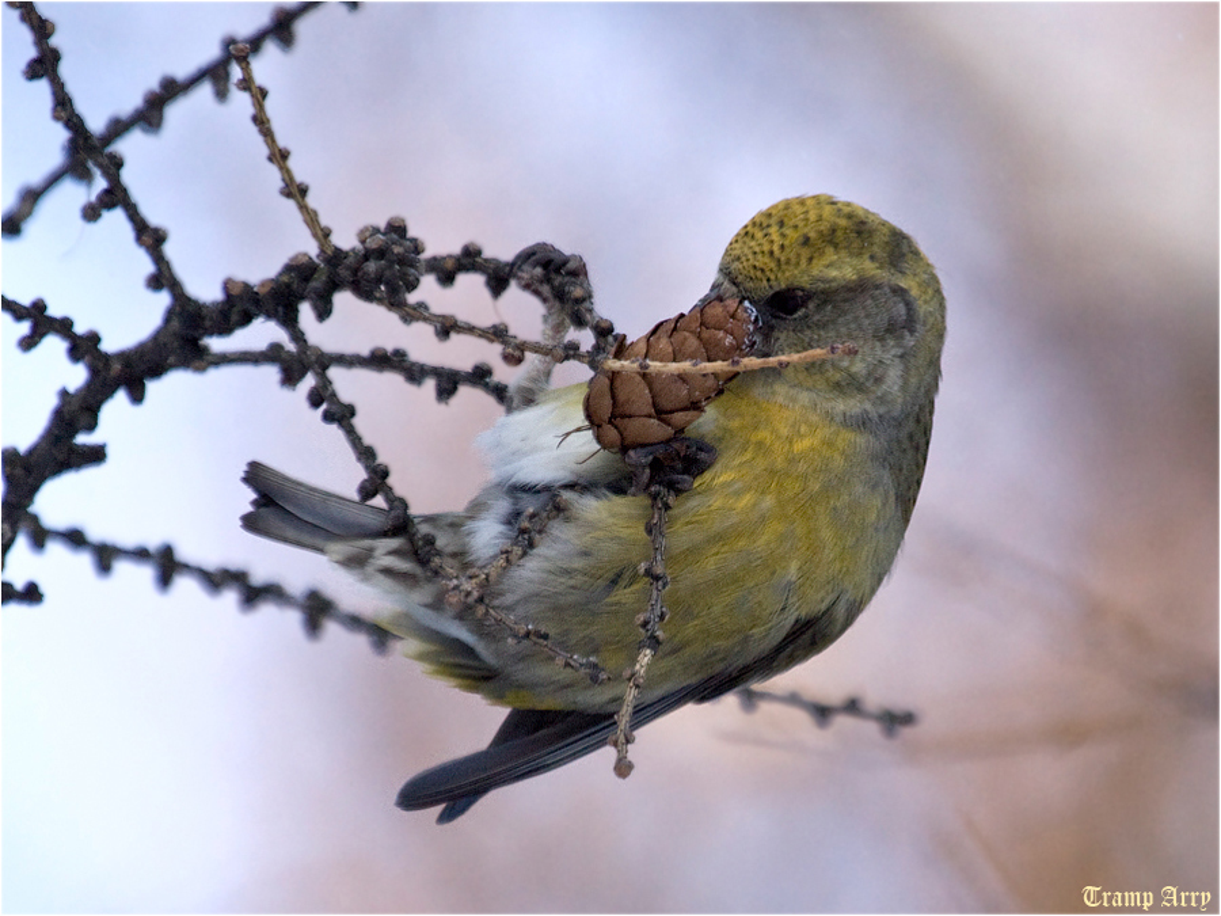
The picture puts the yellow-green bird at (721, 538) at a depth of 243 millimetres.
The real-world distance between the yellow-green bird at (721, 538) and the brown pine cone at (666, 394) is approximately 36 millimetres.
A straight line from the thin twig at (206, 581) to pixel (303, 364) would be 32 millimetres long.
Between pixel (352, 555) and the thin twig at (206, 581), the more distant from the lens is pixel (352, 555).
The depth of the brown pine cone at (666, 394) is 214 millimetres.
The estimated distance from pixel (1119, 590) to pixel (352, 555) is 167 millimetres.
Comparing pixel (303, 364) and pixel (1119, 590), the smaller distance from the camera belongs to pixel (303, 364).
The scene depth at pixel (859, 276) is 253 millimetres.
